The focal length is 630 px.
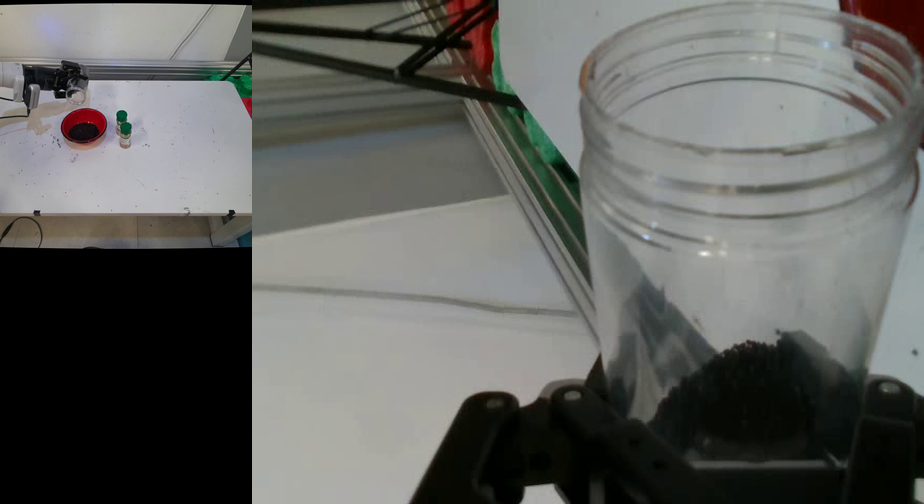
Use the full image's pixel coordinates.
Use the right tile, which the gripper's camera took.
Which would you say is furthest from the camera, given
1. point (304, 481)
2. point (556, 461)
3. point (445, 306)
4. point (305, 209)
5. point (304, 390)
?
point (305, 209)

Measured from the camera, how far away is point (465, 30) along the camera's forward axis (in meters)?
0.86

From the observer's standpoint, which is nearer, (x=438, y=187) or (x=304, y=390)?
(x=304, y=390)

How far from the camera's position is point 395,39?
978 millimetres

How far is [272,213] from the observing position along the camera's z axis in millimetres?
879

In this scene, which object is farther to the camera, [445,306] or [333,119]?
[333,119]

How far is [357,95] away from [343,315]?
0.45 m

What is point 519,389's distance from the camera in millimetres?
681

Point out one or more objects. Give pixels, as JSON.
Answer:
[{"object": "jar", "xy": [746, 210]}]

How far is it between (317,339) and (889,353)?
1.984 feet

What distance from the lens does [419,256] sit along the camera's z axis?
82.5cm

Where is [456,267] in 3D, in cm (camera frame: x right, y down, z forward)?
(-16.8, 2.0, 81.2)

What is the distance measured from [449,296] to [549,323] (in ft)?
0.42

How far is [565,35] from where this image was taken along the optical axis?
590mm

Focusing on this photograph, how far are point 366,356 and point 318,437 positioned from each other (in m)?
0.10

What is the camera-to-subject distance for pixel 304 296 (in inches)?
29.81

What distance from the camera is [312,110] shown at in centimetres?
102.3

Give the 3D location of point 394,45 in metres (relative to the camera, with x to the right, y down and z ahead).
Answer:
(-0.363, -0.389, 1.201)
